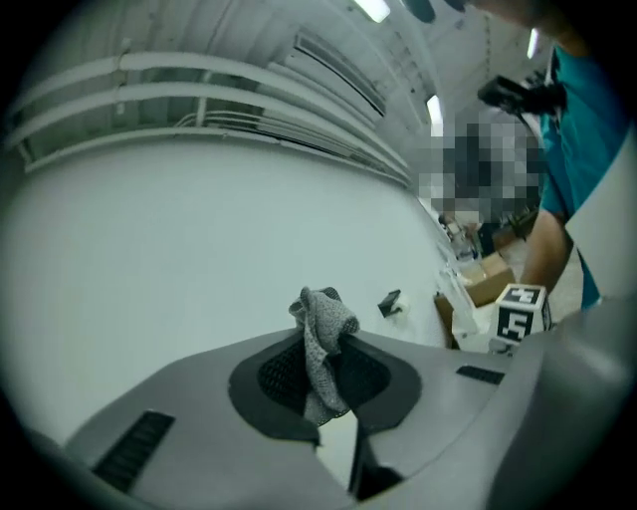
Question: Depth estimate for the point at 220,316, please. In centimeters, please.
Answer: Somewhere near 41.8 cm.

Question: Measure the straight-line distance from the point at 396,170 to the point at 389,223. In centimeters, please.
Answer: Somewhere around 165.2 cm.

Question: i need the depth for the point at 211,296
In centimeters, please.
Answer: The point at 211,296 sits about 43.0 cm away.

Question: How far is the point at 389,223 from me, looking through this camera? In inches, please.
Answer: 63.8 in, roughly.

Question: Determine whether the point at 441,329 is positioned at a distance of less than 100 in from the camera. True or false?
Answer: True.

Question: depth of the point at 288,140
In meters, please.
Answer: That's 1.156 m.

